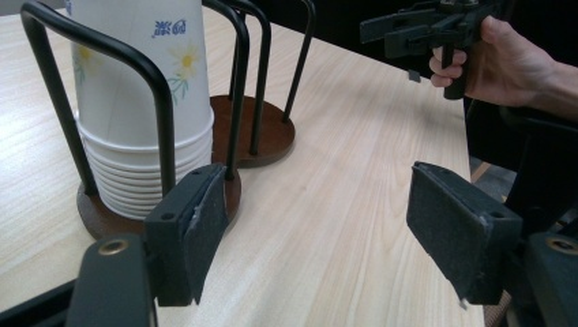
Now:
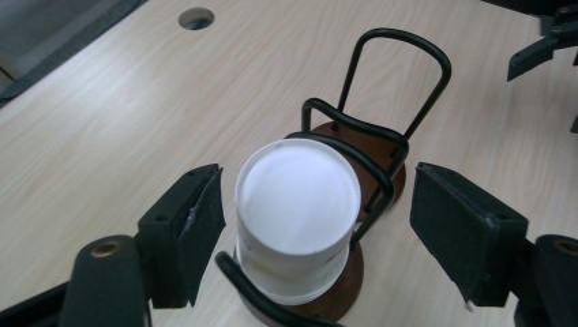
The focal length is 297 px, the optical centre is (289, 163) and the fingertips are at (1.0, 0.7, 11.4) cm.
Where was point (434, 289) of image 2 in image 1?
[317, 226]
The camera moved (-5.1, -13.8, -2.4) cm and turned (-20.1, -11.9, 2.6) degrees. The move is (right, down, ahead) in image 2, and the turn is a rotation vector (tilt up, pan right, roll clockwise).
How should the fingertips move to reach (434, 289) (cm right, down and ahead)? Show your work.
In image 1: (317, 226)
Lens distortion: small
Without the rotation = (317, 226) rotated by (20.1, 11.9, -2.6) degrees = (382, 118)
Parallax in y = 118 - 289 = -171 px
Pixels from centre = 118 - 163 = -45 px
Depth = (focal length * move down - pixels from centre * move ahead) / parallax = (297 * (-13.8) - (-45) * (-2.4)) / (-171) = (-4098.6 - 108) / (-171) = -4206.6 / (-171) = 24.6 cm
Right of the camera = (x - centre x) * depth / focal length = (434 - 289) * 24.6 / 297 = 12.0 cm
Down from the camera = (y - centre y) * depth / focal length = (289 - 163) * 24.6 / 297 = 10.4 cm
From the fingertips = (right, down, depth) - fingertips = (12.0, 10.4, 24.6) - (1.0, 0.7, 11.4) = (11.0, 9.7, 13.2) cm
Would closing now pinch that exact spot? no
